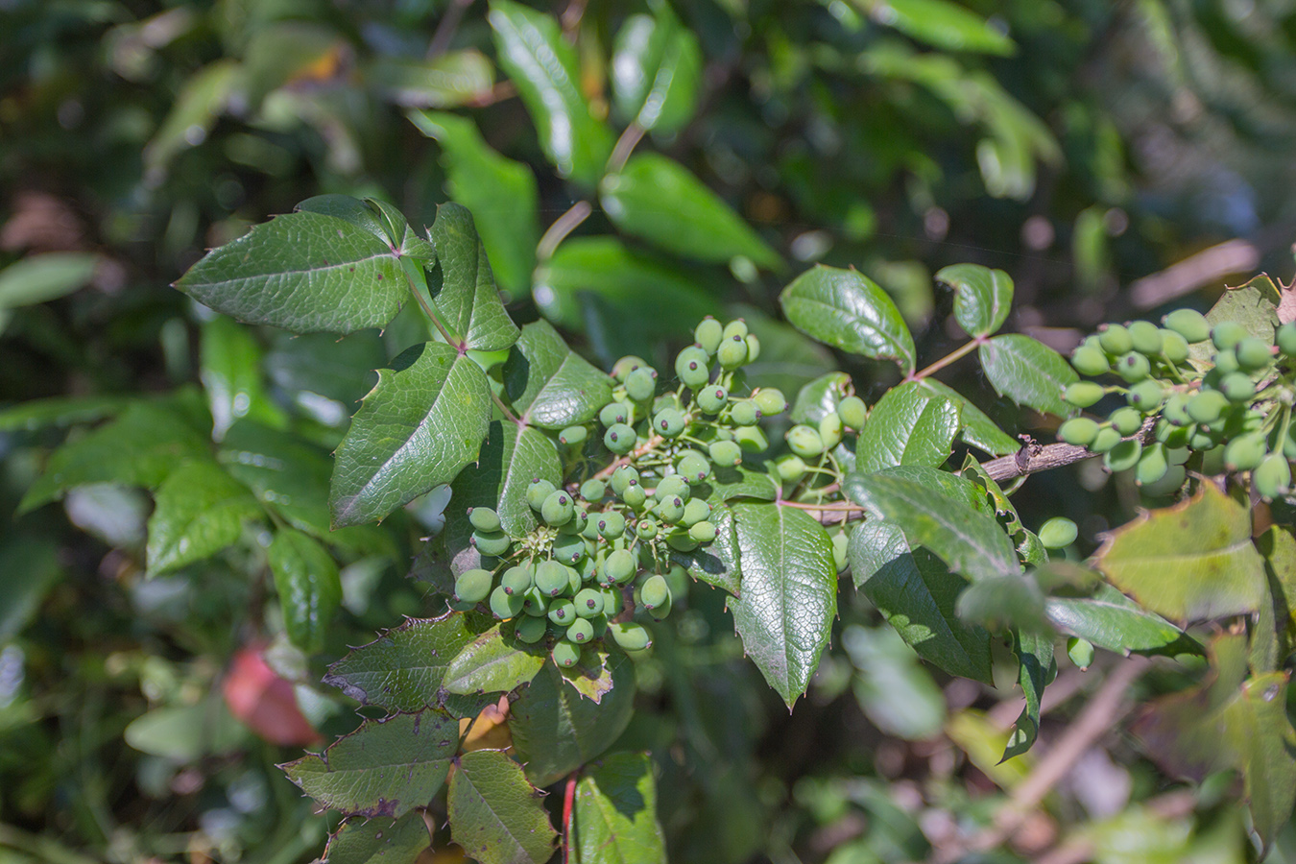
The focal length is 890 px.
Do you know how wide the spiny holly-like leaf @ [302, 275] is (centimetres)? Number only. 2.7
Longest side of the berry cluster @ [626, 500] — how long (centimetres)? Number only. 9.1
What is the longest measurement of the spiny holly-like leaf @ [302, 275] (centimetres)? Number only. 4.9
